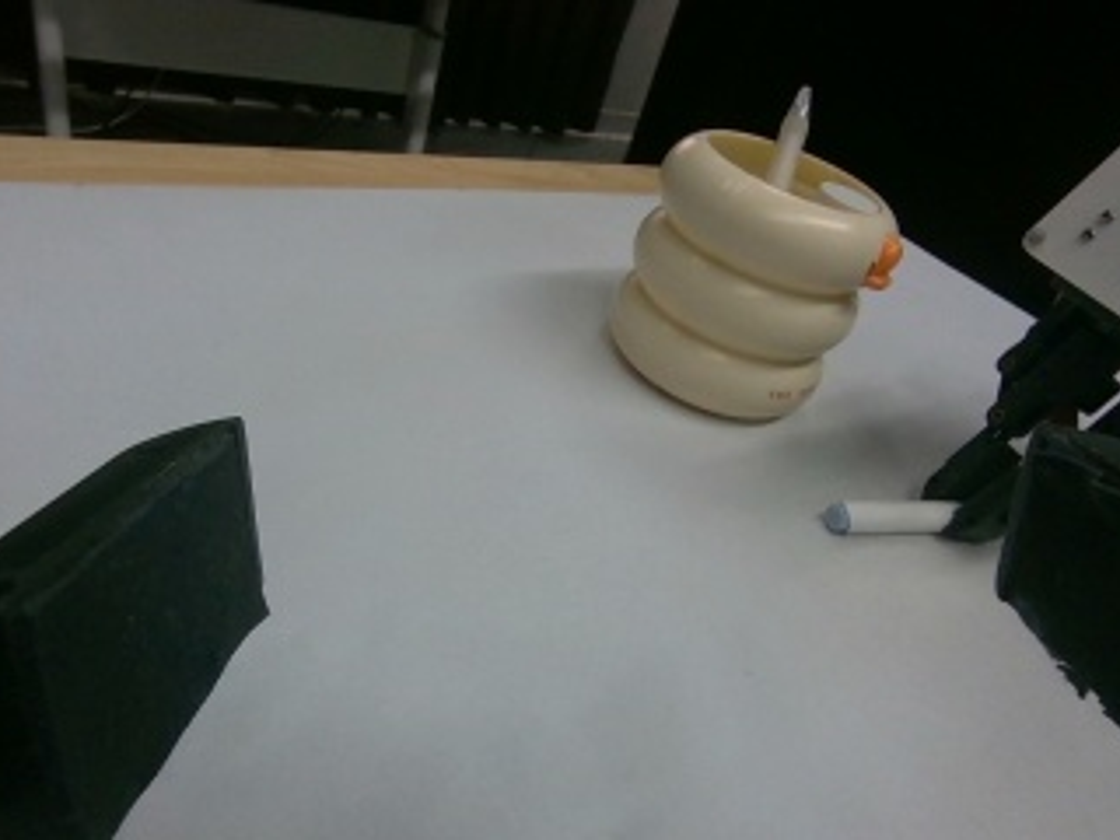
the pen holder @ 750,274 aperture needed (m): 0.096
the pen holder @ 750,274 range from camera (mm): 294
